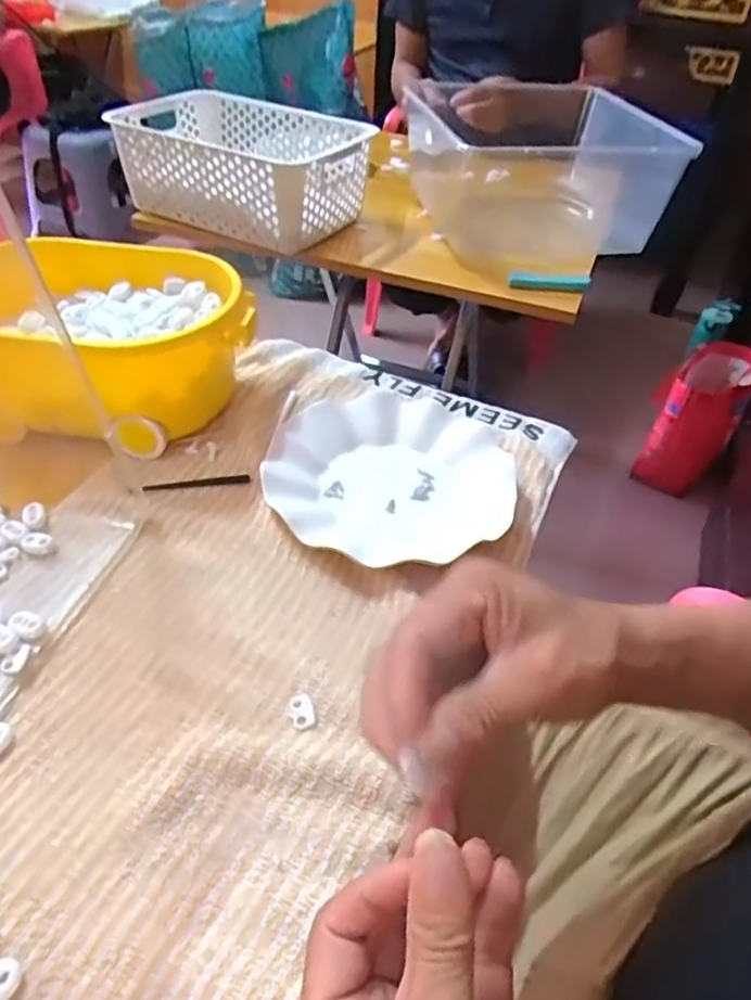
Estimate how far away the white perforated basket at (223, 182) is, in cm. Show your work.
Edges: (103, 118), (368, 175)
Physical size ~ 36.0 cm
Size in the image = sqrt((368 - 103)**2 + (175 - 118)**2) = 271 px
Focal length ~ 660 px
Depth = focal length * physical size / size in the image = 660 * 36.0 / 271 = 87.7 cm
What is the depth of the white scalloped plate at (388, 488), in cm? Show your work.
Edges: (260, 477), (516, 477)
Physical size ~ 19.7 cm
Size in the image = 516 - 260 = 256 px
Depth = focal length * physical size / size in the image = 660 * 19.7 / 256 = 50.8 cm
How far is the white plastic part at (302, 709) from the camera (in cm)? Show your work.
Edges: (302, 692), (302, 731)
Physical size ~ 2.1 cm
Size in the image = 731 - 692 = 39 px
Depth = focal length * physical size / size in the image = 660 * 2.1 / 39 = 35.5 cm
